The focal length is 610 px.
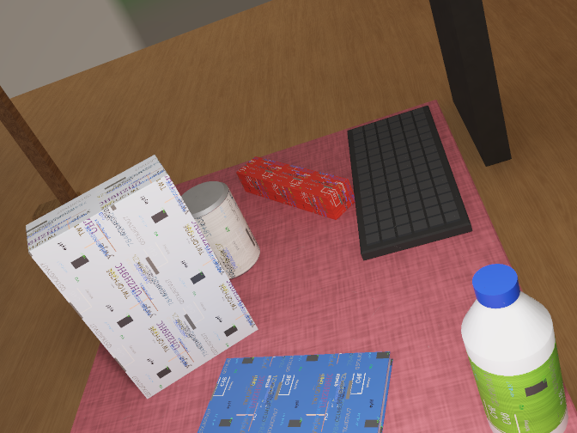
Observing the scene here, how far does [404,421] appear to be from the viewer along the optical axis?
21.20 inches

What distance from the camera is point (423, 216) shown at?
28.35 inches

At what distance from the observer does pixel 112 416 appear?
0.678 meters

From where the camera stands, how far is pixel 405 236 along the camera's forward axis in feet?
2.326

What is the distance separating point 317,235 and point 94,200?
0.998ft

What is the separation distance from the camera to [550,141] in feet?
7.545

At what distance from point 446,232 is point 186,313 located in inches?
11.91

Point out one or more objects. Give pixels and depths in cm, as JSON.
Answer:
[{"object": "keyboard", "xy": [403, 185], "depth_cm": 78.4}, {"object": "box", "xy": [297, 186], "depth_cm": 83.3}, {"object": "bottle", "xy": [513, 356], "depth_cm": 41.6}]

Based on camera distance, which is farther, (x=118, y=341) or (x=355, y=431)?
(x=118, y=341)

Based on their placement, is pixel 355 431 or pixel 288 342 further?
pixel 288 342

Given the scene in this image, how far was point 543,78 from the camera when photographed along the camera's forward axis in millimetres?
2665

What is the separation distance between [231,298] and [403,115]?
1.390 ft

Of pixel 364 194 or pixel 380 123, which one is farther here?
pixel 380 123

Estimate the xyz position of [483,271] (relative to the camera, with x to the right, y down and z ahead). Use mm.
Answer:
(136, 39, 423)

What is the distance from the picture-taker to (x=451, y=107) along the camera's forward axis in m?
2.755

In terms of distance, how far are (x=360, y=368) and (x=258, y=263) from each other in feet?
0.823

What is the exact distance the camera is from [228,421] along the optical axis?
1.957 ft

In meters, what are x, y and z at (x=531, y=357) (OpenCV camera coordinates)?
(0.167, 0.097, 0.416)
